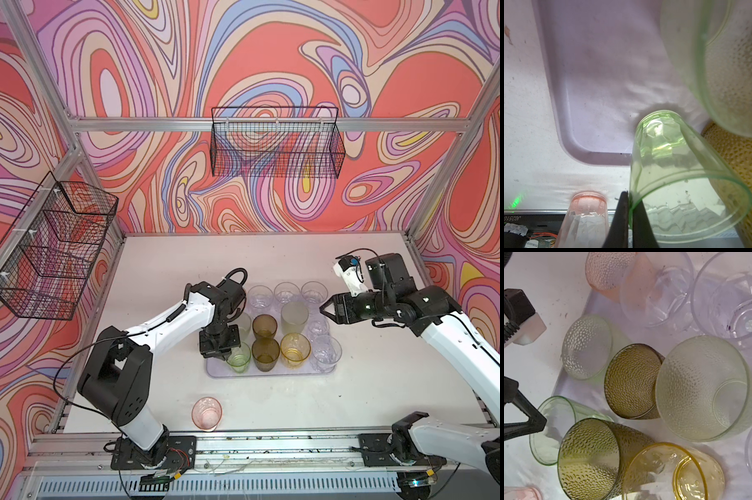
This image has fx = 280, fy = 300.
### Roughly how much farther back than the spot at pixel column 586, row 351 is the spot at pixel column 534, row 499? A rough figure will do.
0.10 m

### Camera distance of the spot at pixel column 607, row 439? A rough figure will do.
0.27 m

### Calculate the distance from the spot at pixel column 586, row 351 to the spot at pixel column 534, row 499. A rough figure will do.
0.23 m

